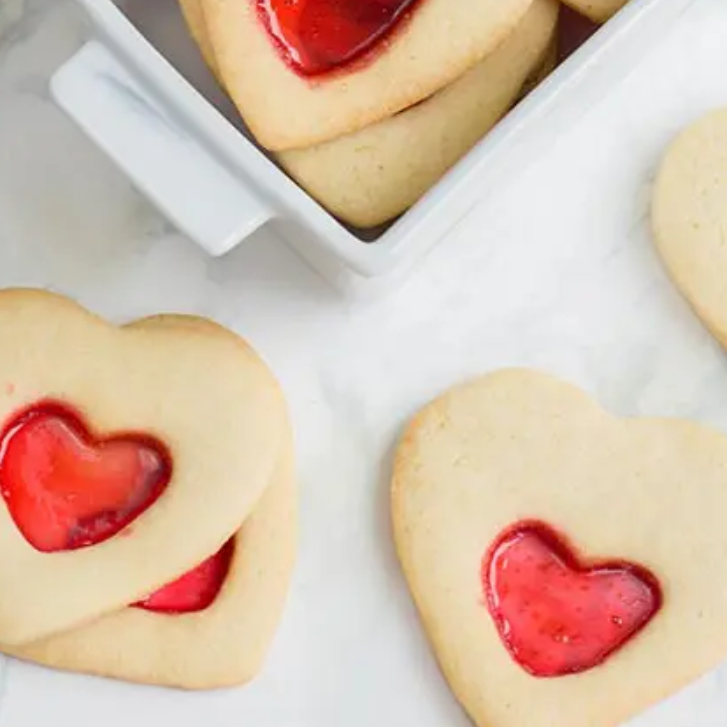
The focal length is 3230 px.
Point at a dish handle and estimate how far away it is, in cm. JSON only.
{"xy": [157, 151], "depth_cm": 58.2}
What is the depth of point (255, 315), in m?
0.634
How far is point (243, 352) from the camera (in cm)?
62.1
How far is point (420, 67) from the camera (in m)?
0.585
